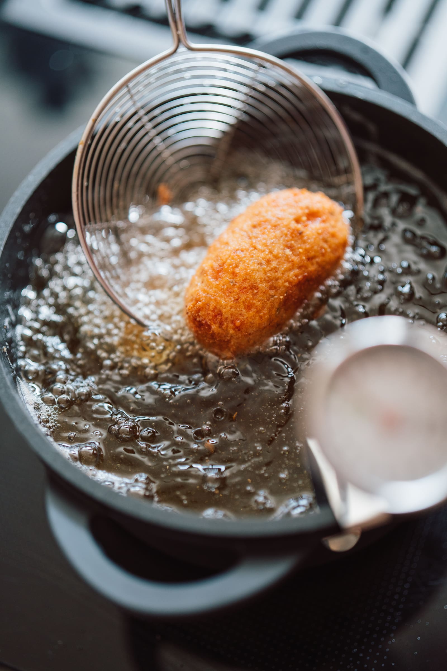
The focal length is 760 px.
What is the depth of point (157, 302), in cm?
48.4
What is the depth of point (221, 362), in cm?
45.3
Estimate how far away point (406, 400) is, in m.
0.371
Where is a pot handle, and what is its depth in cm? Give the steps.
Pixel: (154, 591)
Endpoints: (59, 545), (264, 589)
Apparent size = sqrt((264 - 59)**2 + (589 - 545)**2) = 210 px
Physical size ~ 9.5 cm
Depth = focal length * physical size / apparent size = 760 * 9.5 / 210 = 34.4 cm
